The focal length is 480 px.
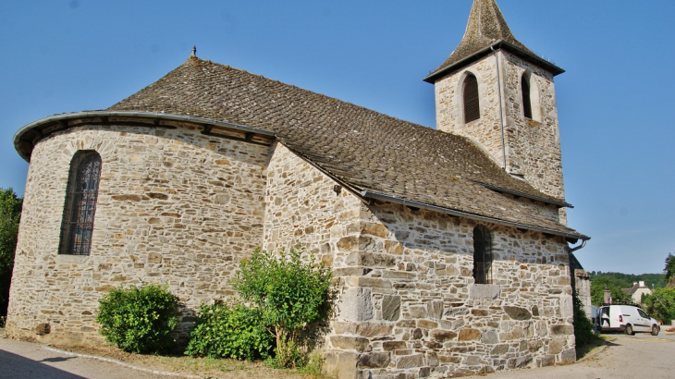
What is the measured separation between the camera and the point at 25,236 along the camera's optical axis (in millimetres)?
10352

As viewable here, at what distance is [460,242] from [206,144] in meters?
5.58

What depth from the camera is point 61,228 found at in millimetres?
9656

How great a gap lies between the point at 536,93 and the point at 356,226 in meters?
13.2

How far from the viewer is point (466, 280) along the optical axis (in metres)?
9.18

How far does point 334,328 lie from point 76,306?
5.03m

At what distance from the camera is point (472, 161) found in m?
14.9

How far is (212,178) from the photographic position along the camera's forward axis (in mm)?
10047

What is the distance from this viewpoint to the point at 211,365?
789 centimetres

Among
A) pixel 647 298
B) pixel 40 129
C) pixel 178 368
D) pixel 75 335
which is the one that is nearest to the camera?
pixel 178 368

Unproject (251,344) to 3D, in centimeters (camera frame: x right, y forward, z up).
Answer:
(-156, 866, -280)

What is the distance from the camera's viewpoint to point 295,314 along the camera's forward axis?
8125 millimetres

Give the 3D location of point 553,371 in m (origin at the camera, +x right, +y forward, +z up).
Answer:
(4.41, 9.77, -3.71)

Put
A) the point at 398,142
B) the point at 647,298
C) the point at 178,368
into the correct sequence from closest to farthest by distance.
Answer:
1. the point at 178,368
2. the point at 398,142
3. the point at 647,298

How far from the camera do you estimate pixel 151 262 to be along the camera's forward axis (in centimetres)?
927

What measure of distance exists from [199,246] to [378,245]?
382 cm

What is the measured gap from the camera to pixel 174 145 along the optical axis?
9875 millimetres

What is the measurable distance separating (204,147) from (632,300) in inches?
2443

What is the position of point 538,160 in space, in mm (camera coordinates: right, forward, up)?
(7152, 17031, 1036)

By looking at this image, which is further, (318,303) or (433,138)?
(433,138)

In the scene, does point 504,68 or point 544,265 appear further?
point 504,68

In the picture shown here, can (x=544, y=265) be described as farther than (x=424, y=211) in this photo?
Yes

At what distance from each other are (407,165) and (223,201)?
4.30 metres
